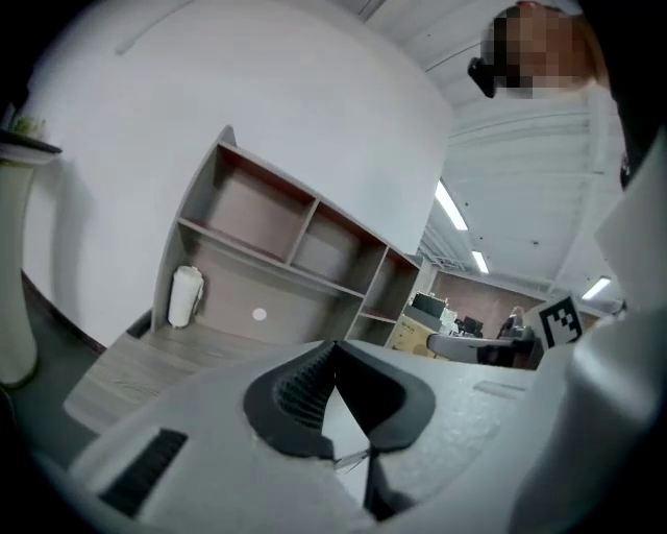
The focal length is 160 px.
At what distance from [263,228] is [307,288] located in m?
0.276

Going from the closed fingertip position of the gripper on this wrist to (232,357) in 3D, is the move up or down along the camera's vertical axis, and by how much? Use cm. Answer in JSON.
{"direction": "down", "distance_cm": 24.0}

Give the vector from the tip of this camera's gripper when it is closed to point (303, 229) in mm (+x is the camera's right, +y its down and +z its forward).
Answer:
(-90, -150, 308)

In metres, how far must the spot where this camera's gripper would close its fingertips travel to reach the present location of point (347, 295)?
0.545

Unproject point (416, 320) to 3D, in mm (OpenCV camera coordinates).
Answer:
(1456, 984, 2516)

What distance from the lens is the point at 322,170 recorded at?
54.4 cm

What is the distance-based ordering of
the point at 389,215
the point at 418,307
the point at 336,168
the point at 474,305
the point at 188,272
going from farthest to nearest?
the point at 474,305
the point at 418,307
the point at 389,215
the point at 336,168
the point at 188,272

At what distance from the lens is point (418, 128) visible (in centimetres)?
70.9

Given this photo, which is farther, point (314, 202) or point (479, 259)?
point (479, 259)

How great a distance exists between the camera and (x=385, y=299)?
78.7 cm

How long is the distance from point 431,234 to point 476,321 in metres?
2.885

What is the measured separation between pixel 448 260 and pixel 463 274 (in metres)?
0.885

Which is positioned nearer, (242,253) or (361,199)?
(242,253)

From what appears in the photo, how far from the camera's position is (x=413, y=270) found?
71.8cm

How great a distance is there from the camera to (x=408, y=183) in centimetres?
74.3

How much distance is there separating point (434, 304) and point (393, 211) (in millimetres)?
2436

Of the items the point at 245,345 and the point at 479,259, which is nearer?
the point at 245,345

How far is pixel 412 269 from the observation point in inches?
28.55

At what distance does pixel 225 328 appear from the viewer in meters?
0.494

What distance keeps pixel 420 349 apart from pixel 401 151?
250.3 centimetres

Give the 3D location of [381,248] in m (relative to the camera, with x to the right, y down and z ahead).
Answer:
(0.182, -0.063, 0.582)

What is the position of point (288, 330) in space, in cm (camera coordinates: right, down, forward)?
(-18.8, 26.7, 60.5)

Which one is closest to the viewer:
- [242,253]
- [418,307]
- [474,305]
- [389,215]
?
[242,253]

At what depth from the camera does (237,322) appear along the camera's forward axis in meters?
0.511

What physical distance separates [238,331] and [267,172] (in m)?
0.553

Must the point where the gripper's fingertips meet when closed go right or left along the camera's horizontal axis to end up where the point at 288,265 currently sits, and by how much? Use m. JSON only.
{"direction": "left", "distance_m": 0.134}

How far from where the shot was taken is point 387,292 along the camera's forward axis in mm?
789
